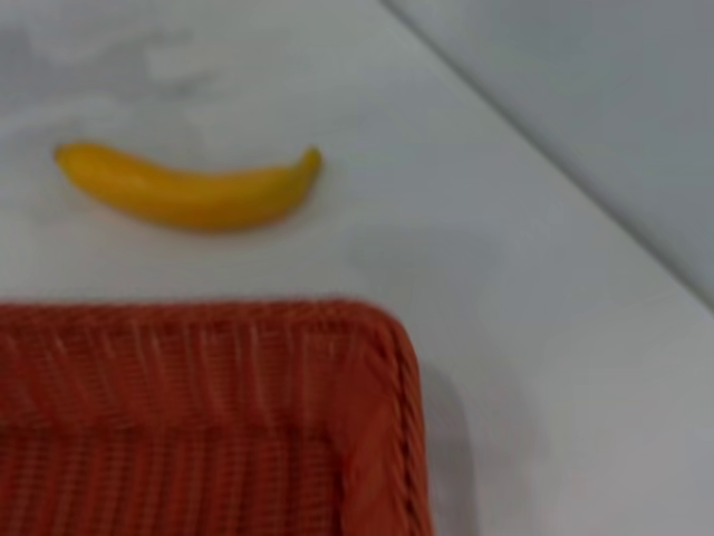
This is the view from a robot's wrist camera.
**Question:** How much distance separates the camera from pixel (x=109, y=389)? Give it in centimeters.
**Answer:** 32.7

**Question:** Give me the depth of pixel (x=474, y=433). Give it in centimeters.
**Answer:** 36.6

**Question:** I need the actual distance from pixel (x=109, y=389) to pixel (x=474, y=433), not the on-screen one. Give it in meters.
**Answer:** 0.189

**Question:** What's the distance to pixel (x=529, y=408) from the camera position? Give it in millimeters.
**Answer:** 377

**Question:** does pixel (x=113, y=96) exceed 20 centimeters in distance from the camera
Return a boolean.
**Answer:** True

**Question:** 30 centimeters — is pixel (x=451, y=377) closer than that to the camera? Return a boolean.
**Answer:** False

